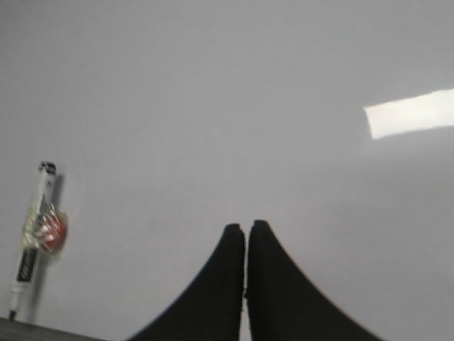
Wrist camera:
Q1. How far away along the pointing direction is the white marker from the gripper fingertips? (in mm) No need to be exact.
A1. 190

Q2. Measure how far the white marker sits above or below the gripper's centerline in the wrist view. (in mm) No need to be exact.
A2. down: 150

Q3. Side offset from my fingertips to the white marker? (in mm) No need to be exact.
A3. left: 200

